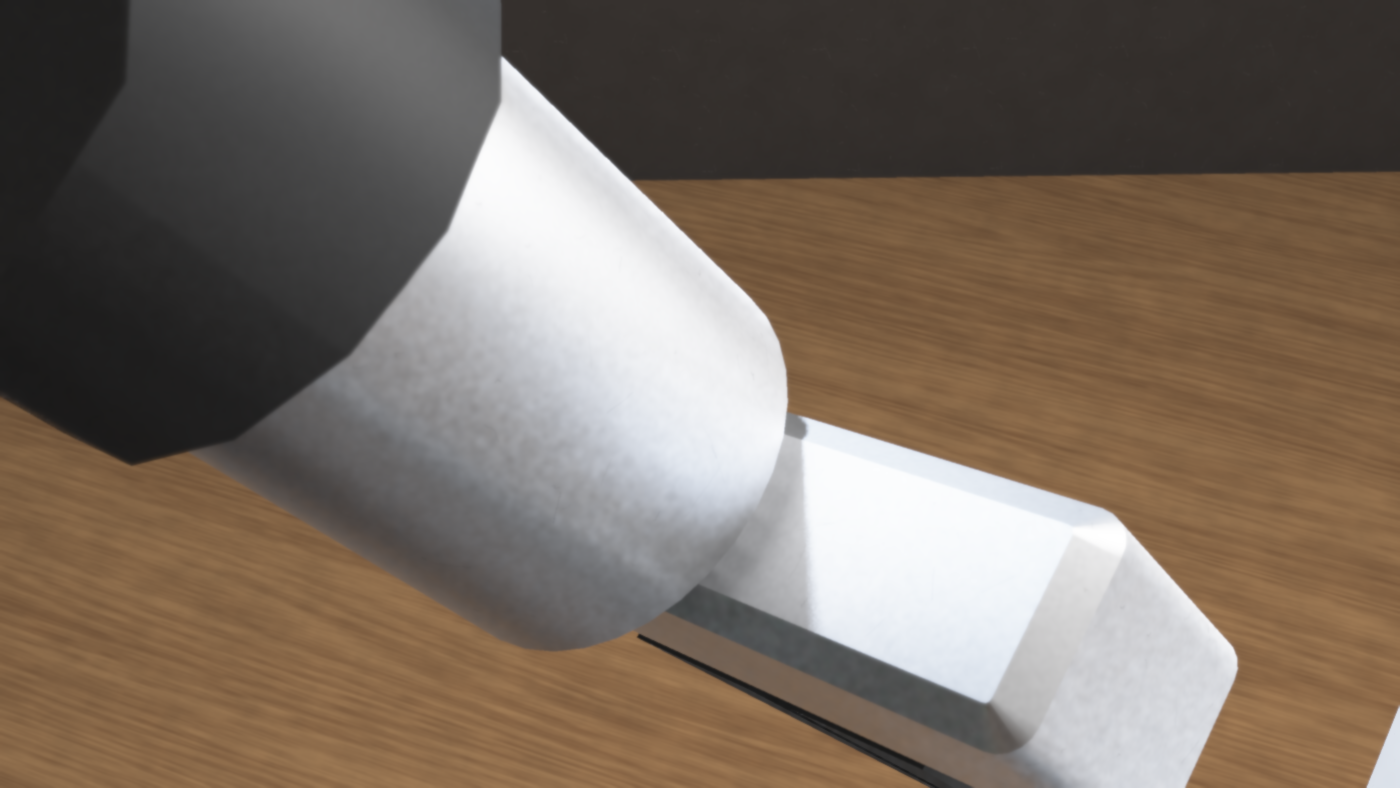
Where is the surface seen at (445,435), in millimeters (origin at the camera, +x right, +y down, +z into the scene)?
(-24, 4, 167)

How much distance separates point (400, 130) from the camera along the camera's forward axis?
148mm

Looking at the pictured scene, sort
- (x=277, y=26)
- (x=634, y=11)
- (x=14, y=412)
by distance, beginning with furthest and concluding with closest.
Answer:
(x=634, y=11) → (x=14, y=412) → (x=277, y=26)

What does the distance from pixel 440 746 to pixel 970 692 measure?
1.81 metres

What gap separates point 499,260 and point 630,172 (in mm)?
2666

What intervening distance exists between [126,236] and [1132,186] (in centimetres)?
281.4

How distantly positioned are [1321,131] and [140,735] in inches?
78.65

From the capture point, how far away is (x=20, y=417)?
2331 millimetres

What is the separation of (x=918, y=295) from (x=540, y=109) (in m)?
2.44

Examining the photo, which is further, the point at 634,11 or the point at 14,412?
the point at 634,11

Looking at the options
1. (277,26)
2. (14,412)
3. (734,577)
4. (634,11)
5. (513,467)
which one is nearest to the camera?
(277,26)

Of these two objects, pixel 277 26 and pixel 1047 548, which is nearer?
pixel 277 26

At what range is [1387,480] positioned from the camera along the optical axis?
2.29 meters

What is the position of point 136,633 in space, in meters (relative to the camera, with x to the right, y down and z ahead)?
(-0.646, 0.275, 2.037)

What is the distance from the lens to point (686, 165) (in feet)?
9.20

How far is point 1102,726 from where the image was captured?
0.591ft

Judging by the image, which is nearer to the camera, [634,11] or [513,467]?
[513,467]

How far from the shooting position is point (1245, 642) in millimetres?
2064

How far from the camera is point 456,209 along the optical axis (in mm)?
153

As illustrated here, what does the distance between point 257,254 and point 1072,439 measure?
2.26m

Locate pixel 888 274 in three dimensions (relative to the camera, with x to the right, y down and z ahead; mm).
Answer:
(279, -177, 2629)

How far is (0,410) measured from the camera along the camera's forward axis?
234.2 centimetres

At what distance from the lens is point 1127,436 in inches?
92.53
